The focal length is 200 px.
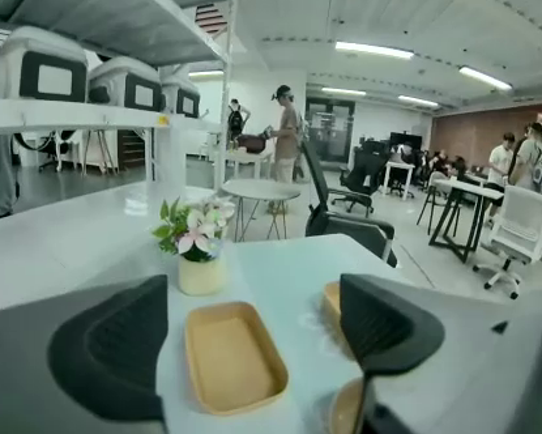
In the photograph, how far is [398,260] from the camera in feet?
5.807

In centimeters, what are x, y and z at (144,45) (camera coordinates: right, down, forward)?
(-62.1, -82.7, 62.6)

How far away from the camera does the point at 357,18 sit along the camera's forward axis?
181.3 cm

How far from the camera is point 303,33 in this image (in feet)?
7.901

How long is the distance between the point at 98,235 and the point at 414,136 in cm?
686.4

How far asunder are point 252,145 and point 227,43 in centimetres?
134.6

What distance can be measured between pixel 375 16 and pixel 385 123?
3.644m

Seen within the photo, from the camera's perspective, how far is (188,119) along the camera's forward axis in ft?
2.357

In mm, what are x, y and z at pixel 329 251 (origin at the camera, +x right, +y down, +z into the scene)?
(175, 105, 588)

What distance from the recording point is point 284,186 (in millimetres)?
1313

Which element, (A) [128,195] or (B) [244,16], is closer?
(A) [128,195]

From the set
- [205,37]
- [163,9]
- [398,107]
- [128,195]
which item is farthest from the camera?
[398,107]

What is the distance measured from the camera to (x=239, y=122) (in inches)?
143.46

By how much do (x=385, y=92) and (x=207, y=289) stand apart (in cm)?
614.0

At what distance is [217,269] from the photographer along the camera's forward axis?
380 mm

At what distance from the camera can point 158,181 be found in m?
1.271

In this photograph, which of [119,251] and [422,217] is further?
[422,217]
